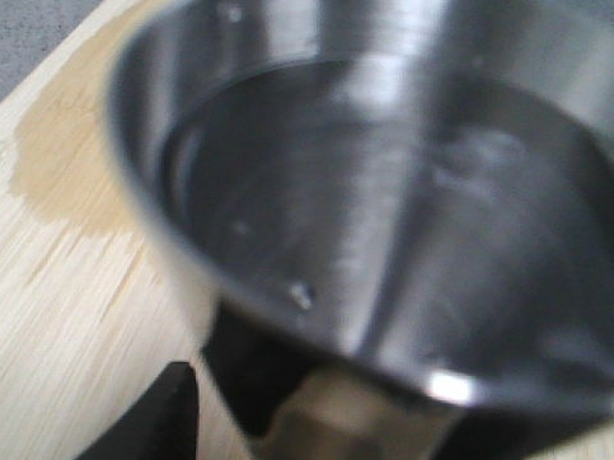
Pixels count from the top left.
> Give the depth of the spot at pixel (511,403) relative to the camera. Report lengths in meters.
0.087 meters, roughly.
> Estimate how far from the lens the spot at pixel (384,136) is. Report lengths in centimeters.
Close to 11.9 centimeters.
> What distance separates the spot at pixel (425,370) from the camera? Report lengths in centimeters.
9.3 centimeters or so.
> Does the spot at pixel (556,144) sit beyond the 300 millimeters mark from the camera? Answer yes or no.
no
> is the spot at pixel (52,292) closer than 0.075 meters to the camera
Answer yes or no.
no
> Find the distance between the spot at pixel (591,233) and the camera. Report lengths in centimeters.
Approximately 12.8 centimeters.
